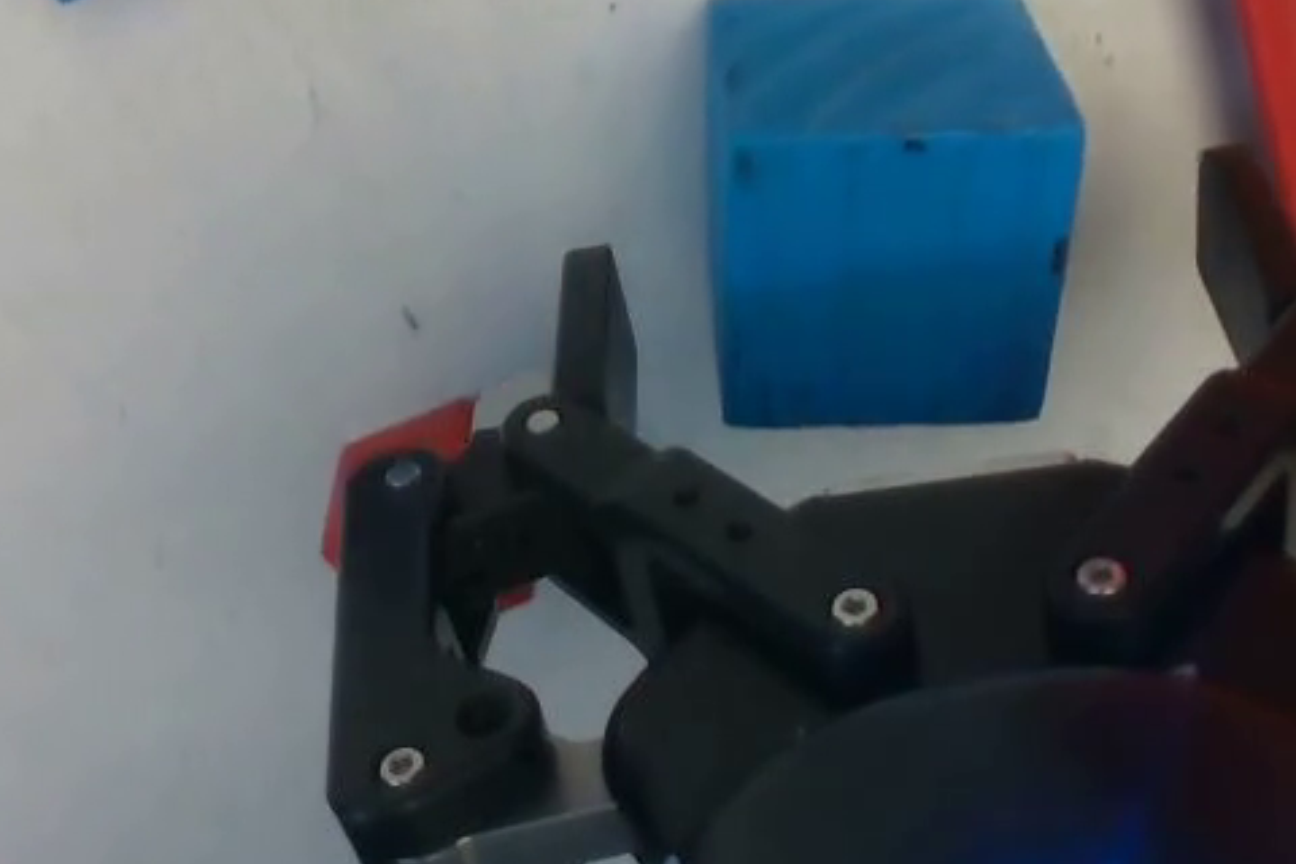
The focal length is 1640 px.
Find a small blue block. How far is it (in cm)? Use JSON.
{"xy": [895, 130], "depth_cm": 22.2}
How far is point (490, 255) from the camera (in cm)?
28.8
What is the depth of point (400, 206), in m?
0.281
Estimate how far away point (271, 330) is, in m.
0.296
